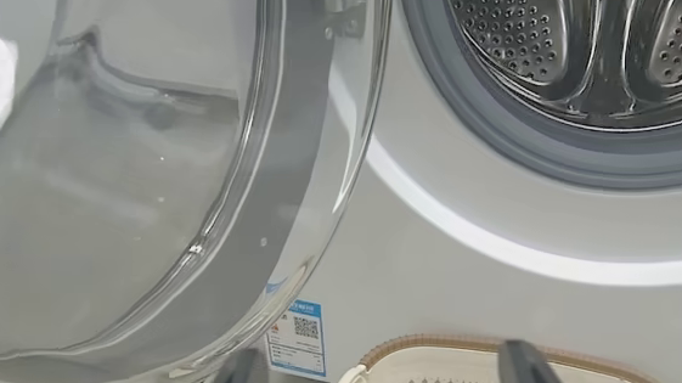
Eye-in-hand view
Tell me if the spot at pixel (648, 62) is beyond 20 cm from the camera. yes
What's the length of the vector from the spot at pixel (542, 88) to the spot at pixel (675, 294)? 19.8 cm
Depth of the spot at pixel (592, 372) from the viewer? 51.3 cm
